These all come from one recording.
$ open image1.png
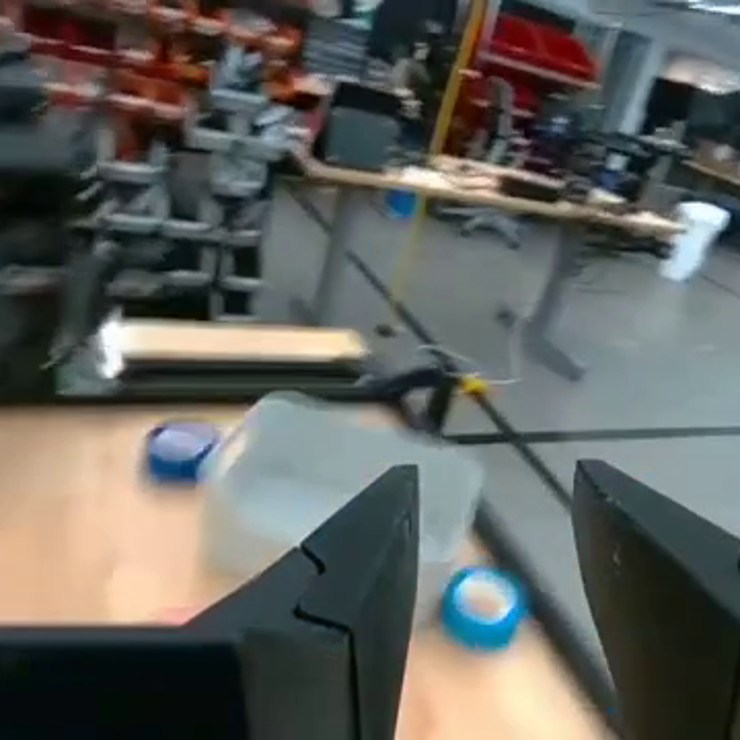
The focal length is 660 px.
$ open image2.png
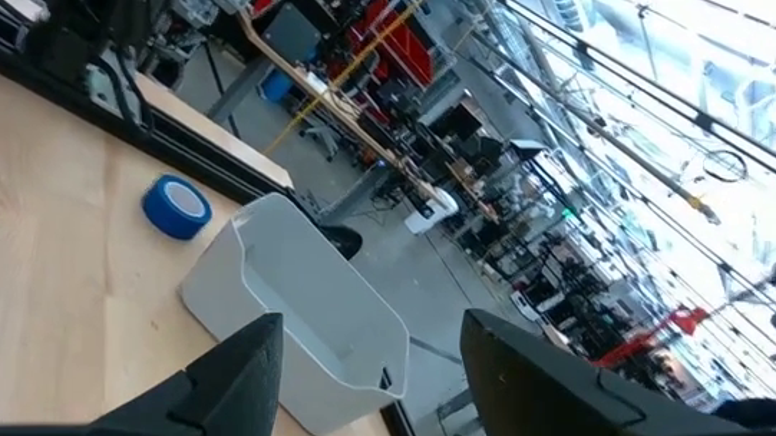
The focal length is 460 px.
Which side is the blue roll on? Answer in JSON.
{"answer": "left"}
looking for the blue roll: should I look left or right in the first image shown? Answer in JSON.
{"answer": "right"}
